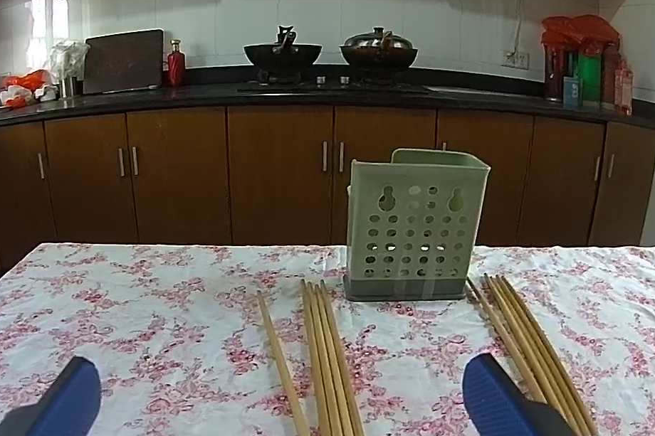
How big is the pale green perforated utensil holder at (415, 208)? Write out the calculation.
Physical size ≈ 15.4 cm
Edges: (414, 300), (420, 150)
Size in pixels = sqrt((420 - 414)^2 + (300 - 150)^2) = 150 px
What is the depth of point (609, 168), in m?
1.476
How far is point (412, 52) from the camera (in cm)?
158.9
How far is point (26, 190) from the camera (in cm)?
160.5
